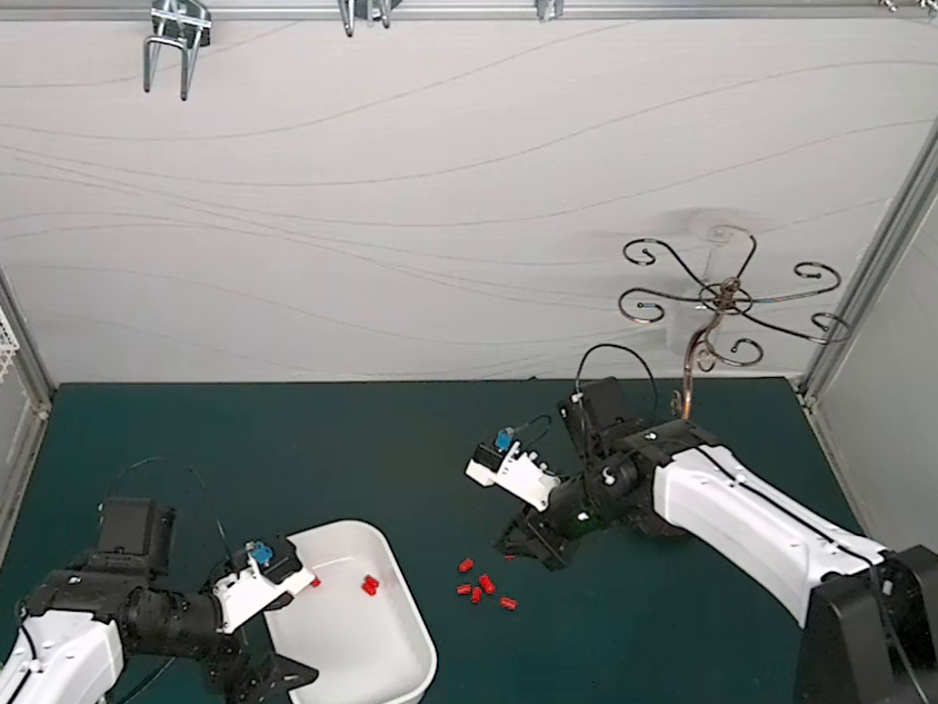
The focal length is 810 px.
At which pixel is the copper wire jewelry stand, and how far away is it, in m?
(727, 306), 0.880 m
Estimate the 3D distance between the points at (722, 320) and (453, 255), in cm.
39.0
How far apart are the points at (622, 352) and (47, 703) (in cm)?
57.4
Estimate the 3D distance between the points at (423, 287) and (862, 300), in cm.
60.6
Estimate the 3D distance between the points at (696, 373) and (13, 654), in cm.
78.8
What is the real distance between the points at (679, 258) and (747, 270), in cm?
7.5
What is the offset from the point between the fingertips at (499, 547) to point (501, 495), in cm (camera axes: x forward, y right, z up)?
-7.7, -0.7, 6.2
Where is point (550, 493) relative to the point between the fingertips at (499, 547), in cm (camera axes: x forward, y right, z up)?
-8.0, 4.3, 6.4
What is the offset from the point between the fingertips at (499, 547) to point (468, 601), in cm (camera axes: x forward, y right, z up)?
9.3, -2.7, -7.6
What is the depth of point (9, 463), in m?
1.19
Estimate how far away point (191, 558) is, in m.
0.72
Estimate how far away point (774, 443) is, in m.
1.20
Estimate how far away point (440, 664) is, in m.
0.88
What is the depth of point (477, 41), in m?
0.88
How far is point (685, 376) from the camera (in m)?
0.99
